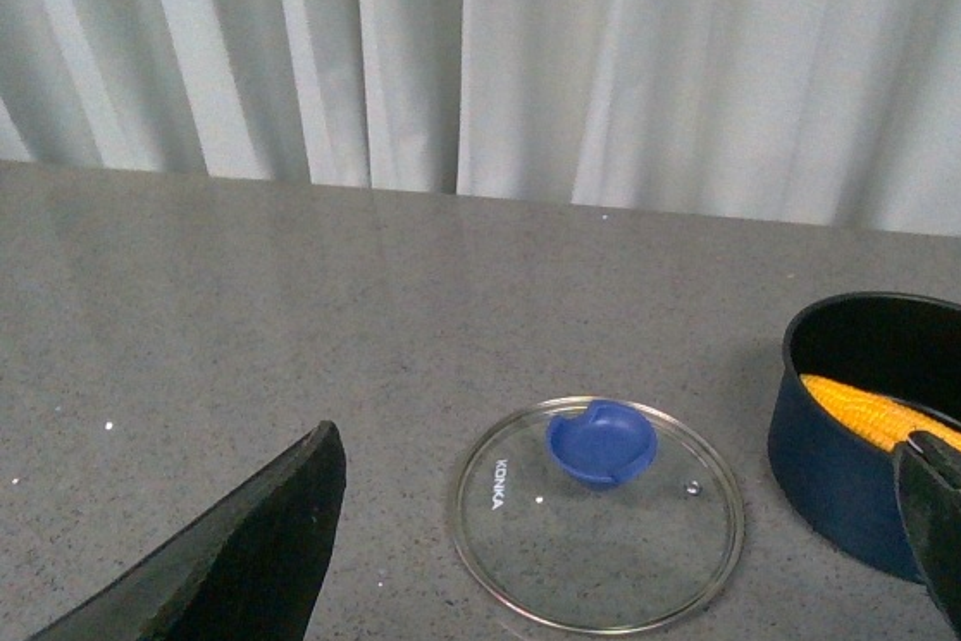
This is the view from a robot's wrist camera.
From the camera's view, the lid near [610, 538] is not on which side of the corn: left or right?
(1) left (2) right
2

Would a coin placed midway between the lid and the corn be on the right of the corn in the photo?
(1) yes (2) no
2

